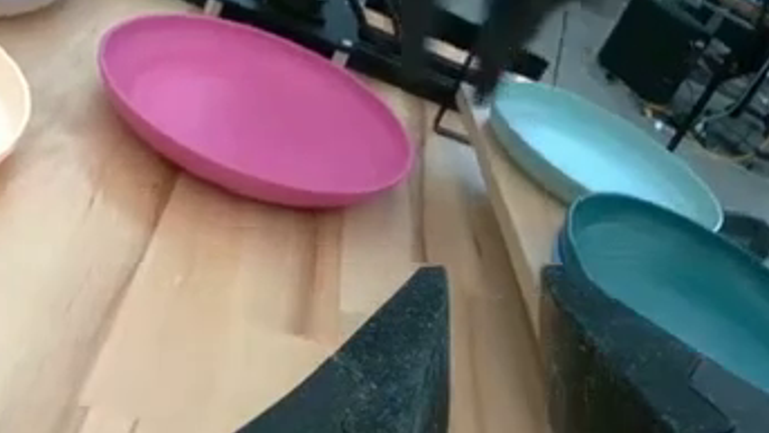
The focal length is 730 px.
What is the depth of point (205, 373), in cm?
28.5
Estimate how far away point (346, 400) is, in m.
0.07
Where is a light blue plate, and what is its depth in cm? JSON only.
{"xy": [575, 144], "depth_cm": 54.0}
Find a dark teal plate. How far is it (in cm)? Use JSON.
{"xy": [633, 250], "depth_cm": 40.9}
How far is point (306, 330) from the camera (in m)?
0.33
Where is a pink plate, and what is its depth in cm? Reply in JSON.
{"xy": [249, 111], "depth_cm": 47.2}
